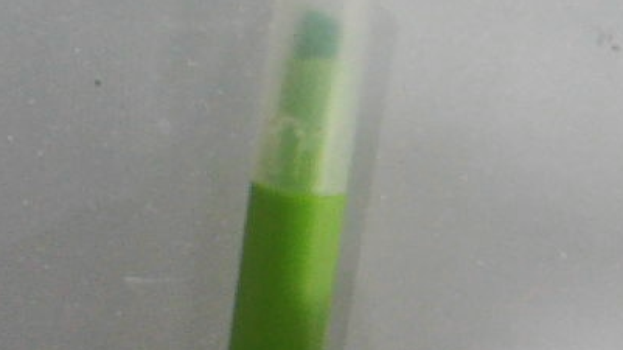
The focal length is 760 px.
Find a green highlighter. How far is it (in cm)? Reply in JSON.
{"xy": [291, 248], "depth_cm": 11.4}
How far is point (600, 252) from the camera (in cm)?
12.6
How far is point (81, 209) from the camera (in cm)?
12.7
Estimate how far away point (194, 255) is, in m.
0.128
